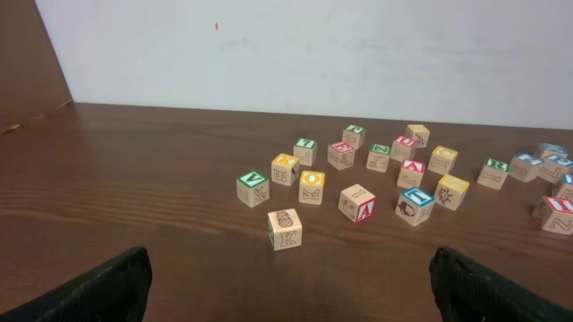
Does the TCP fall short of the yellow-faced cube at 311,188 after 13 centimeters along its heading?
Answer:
Yep
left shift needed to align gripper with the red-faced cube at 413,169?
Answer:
Nope
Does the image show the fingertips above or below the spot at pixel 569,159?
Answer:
Below
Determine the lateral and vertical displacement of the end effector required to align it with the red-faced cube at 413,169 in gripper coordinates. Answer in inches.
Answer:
6.6 inches right / 4.3 inches down
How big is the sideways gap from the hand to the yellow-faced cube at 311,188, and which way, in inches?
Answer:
1.1 inches right
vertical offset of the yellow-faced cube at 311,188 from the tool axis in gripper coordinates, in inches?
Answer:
4.5 inches down
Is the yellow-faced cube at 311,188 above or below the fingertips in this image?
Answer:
Above
